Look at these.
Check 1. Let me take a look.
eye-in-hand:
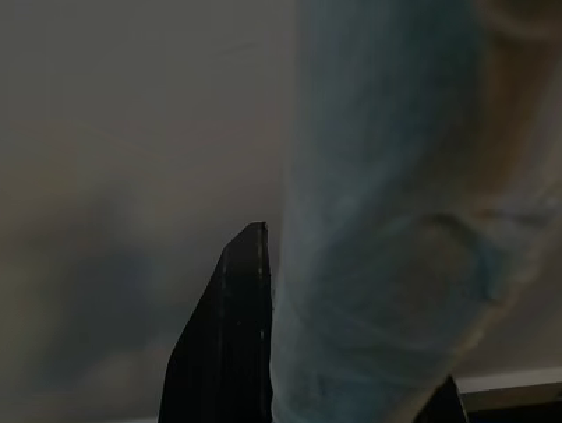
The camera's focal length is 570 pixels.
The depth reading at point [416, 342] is 2.4 inches.
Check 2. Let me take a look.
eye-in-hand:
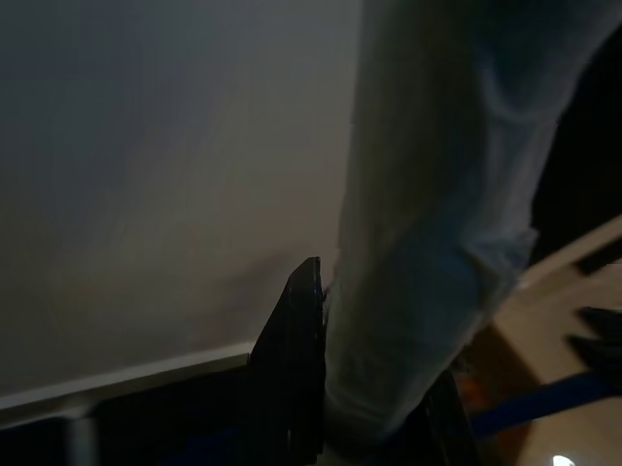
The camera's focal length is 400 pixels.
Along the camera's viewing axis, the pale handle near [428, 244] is 2.2 inches out.
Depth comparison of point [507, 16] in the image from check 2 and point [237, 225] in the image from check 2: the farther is point [237, 225] in the image from check 2.
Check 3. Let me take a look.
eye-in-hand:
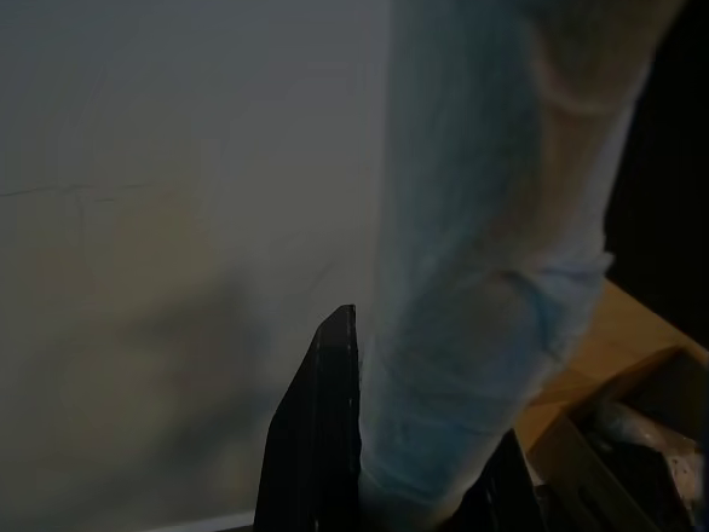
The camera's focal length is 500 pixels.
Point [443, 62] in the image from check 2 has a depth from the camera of 1.8 inches.
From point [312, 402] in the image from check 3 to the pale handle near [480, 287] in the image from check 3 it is 1.3 inches.
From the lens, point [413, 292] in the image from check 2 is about 2.3 inches away.
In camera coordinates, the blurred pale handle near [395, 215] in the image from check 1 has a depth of 2.2 inches.
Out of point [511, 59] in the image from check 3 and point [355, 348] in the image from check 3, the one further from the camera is point [355, 348] in the image from check 3.
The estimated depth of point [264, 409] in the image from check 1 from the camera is 2.7 inches.
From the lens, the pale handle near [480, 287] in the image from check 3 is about 2.1 inches away.
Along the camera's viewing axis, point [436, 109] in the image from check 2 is 2.0 inches out.
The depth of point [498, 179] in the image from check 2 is 2.0 inches.
